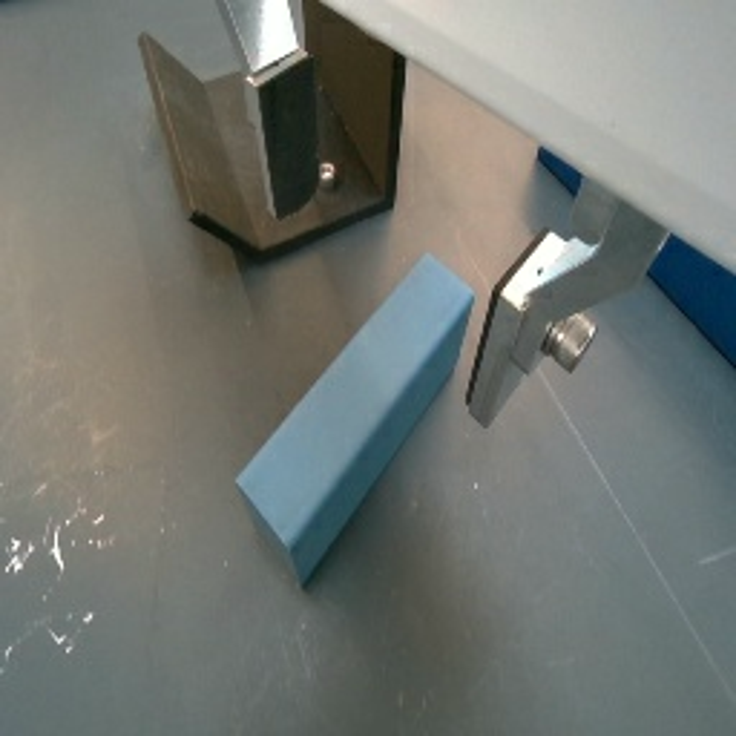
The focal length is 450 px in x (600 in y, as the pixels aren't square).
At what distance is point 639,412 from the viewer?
0.654 feet

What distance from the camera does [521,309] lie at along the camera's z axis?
0.354ft

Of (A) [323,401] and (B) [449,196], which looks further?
(B) [449,196]

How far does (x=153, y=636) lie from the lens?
15.9cm

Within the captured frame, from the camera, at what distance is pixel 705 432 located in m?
0.196

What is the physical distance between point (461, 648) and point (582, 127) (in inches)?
5.50

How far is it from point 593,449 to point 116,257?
240 millimetres

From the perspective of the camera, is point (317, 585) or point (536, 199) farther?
point (536, 199)

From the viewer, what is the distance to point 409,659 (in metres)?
0.158

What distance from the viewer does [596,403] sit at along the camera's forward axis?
0.201 m

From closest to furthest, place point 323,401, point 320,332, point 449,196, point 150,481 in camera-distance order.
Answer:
point 323,401 → point 150,481 → point 320,332 → point 449,196

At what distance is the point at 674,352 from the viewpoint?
0.213 m

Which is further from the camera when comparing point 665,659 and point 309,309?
point 309,309

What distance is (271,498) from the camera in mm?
139

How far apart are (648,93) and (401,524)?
143 mm

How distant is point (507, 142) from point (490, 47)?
0.227 m

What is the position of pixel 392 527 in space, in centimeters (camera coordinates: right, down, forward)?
(1.3, 4.7, 17.7)

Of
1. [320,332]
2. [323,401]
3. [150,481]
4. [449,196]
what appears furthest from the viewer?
[449,196]

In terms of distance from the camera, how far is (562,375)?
20.7 cm

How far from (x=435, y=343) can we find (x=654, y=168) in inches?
4.23

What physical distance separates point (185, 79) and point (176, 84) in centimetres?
1.6

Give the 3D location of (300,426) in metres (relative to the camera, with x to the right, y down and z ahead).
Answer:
(-0.020, 0.015, 0.149)

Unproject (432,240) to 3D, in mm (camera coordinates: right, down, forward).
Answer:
(39, -51, 240)
